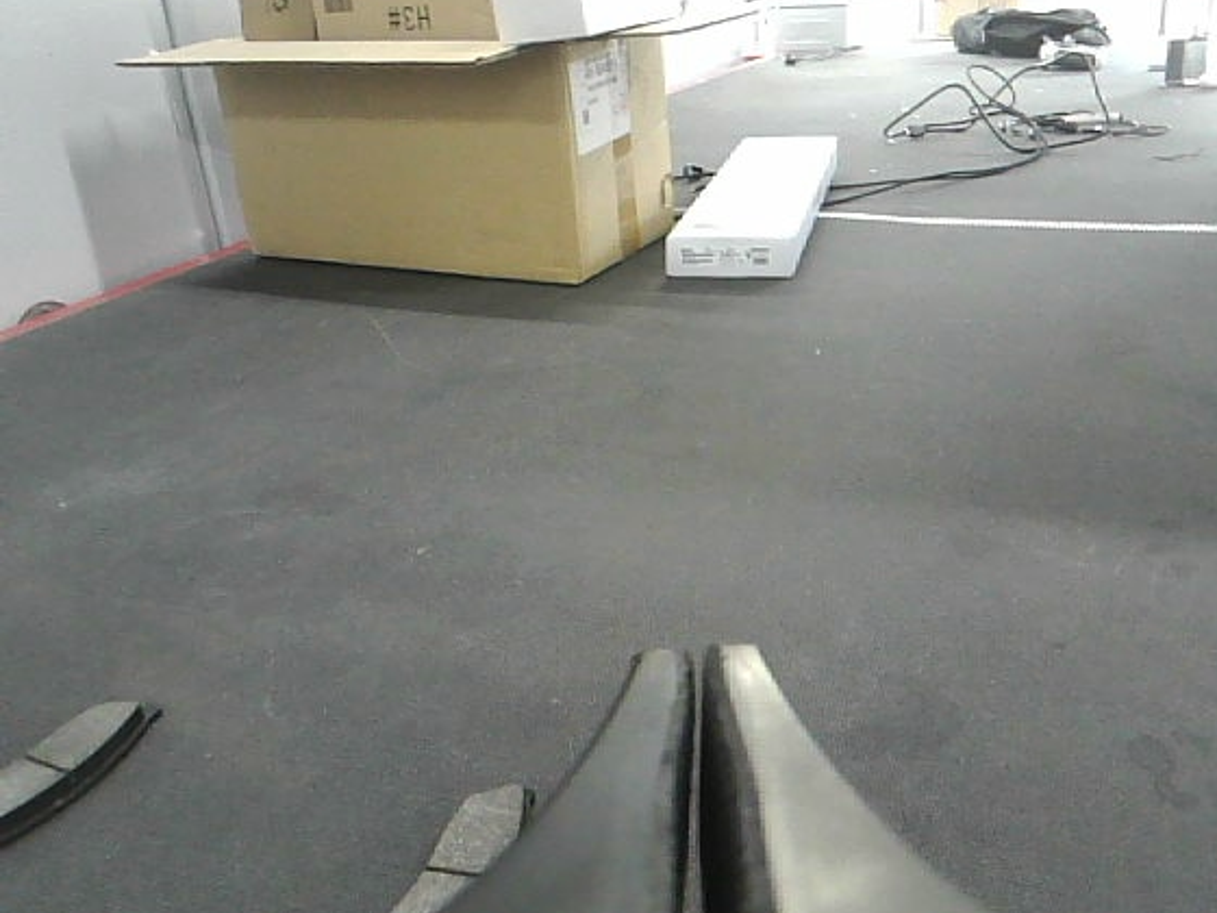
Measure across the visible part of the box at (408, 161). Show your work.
Actual span ~ 50.4 cm
Endpoints: (236, 162), (670, 160)
Apparent span = sqrt((670 - 236)**2 + (162 - 160)**2) = 434 px
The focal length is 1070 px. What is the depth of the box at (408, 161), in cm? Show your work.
Depth = focal length * actual span / apparent span = 1070 * 50.4 / 434 = 124.3 cm
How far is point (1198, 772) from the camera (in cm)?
46.0
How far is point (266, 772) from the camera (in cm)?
49.2
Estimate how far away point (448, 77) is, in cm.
109.8
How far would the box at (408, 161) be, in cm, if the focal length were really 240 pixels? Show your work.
Depth = focal length * actual span / apparent span = 240 * 50.4 / 434 = 27.9 cm
